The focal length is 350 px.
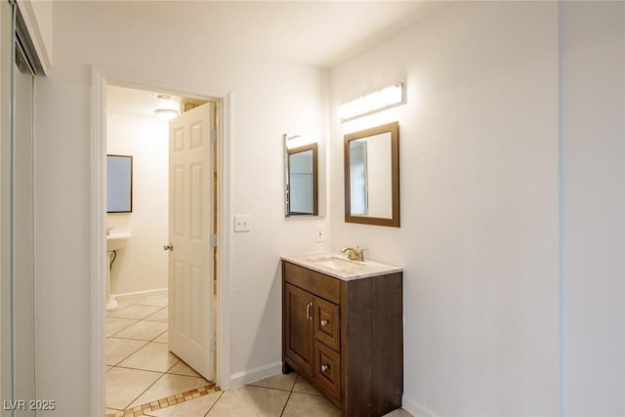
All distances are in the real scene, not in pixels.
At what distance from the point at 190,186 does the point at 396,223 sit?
155 centimetres

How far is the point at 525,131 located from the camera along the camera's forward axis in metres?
1.57

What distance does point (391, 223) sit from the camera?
89.6 inches

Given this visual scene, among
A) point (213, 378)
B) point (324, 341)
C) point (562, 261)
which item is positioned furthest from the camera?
point (213, 378)

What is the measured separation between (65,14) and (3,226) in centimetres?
133

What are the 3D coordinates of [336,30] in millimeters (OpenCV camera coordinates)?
(152, -1130, 2197)

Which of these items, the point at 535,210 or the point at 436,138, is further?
the point at 436,138

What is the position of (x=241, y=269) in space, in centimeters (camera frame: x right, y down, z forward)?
(-51, 43, 247)

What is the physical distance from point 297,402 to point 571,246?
5.92 feet

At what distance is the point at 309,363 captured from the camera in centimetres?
230

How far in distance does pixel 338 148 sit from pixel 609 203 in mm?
1771

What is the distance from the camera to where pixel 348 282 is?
194cm

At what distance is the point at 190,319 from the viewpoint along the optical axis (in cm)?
267

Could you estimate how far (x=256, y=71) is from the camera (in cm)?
252

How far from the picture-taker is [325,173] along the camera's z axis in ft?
9.37

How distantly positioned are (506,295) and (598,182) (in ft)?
2.07

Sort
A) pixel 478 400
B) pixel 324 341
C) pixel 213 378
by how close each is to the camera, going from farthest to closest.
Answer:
1. pixel 213 378
2. pixel 324 341
3. pixel 478 400

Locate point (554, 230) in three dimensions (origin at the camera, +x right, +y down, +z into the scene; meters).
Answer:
(1.03, 0.10, 1.48)

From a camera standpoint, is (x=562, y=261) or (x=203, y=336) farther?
(x=203, y=336)

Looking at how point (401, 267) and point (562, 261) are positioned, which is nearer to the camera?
point (562, 261)

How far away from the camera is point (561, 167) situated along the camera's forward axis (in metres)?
1.47

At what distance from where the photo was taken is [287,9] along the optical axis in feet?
6.37

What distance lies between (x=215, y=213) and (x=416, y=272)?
142 centimetres
